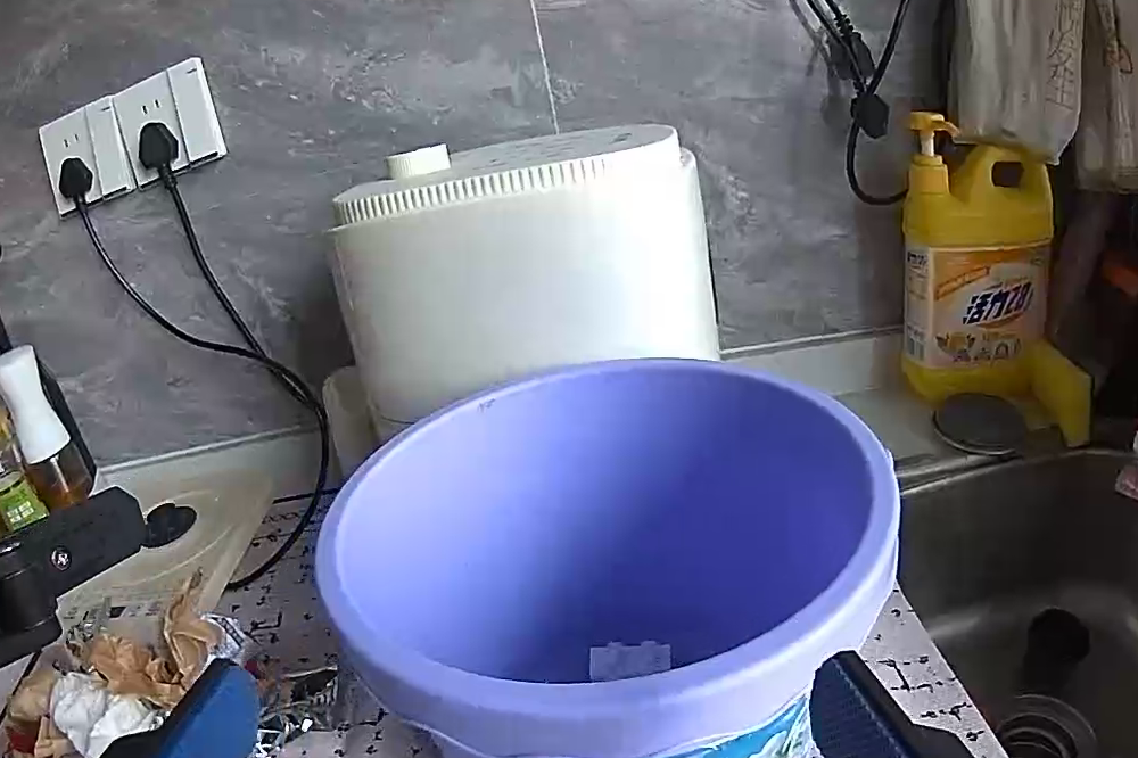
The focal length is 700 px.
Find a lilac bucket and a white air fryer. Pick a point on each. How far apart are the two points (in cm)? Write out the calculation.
Lilac bucket: at (703, 518), depth ≈ 31.6 cm
White air fryer: at (488, 265), depth ≈ 30.7 cm
Difference across the image ≈ 15.1 cm
Depth difference = 31.6 - 30.7 = 0.9 cm
Straight-line distance = √(difference across the image² + depth difference²) = √(15.1² + 0.9²) = 15.1 cm
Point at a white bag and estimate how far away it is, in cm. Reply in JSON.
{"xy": [1014, 91], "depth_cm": 38.6}
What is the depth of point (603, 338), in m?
0.32
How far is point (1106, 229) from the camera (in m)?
0.46
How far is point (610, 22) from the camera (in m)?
0.45
